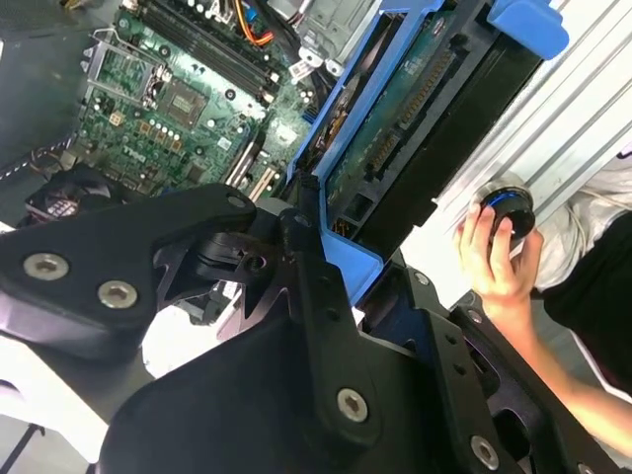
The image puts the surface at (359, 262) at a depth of 5 inches.
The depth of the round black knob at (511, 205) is 17 inches.
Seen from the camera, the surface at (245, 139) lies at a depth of 17 inches.
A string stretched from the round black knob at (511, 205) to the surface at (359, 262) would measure 15 inches.
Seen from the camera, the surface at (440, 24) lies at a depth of 4 inches.
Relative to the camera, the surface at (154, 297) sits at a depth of 3 inches.
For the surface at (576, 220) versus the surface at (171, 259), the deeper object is the surface at (576, 220).
